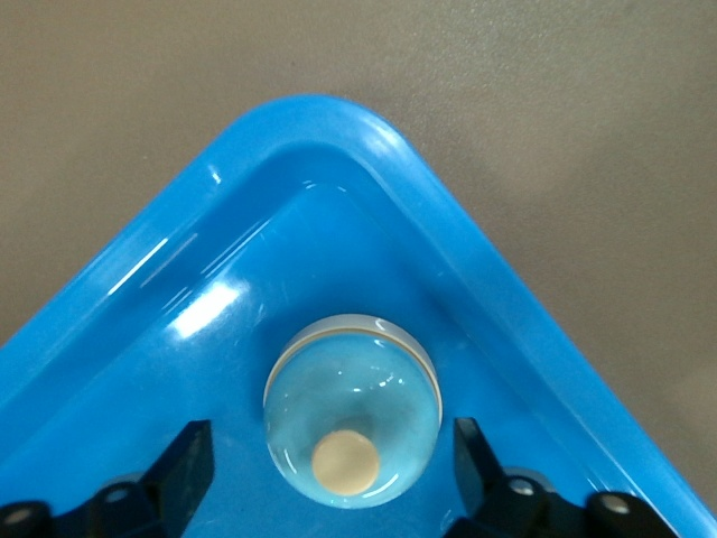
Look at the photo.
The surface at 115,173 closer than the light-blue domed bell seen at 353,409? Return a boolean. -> False
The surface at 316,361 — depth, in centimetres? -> Roughly 13.4 centimetres.
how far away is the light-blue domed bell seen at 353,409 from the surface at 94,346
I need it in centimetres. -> Just about 8.9 centimetres.
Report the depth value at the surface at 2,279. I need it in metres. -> The depth is 0.168 metres.
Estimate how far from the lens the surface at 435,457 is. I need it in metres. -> 0.166 metres, roughly.
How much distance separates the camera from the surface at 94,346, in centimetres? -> About 14.3 centimetres.
